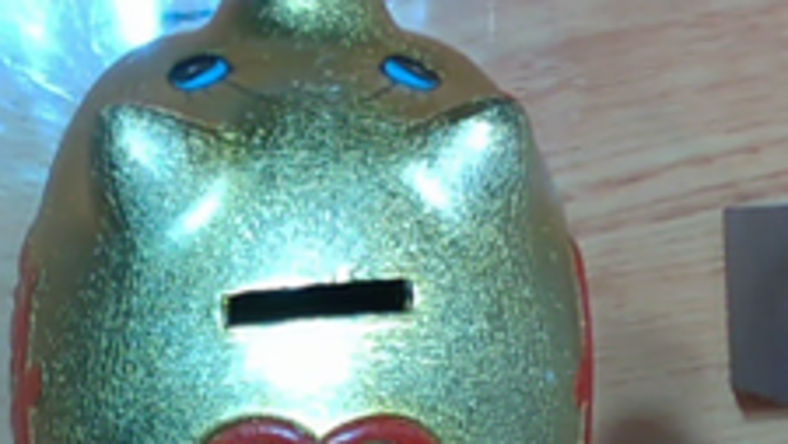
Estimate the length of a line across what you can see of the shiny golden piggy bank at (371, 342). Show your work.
Physical size ≈ 12.1 cm
Endpoints: (15, 342), (590, 342)
Size in the image = 590 − 15 = 575 px
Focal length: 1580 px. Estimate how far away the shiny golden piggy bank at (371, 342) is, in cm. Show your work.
Depth = focal length × physical size / size in the image = 1580 × 12.1 / 575 = 33.2 cm
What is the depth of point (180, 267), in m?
0.309
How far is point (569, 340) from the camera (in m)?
0.328
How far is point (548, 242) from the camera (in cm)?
32.7
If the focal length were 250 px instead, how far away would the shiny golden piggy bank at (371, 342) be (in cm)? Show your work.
Depth = focal length × physical size / size in the image = 250 × 12.1 / 575 = 5.3 cm
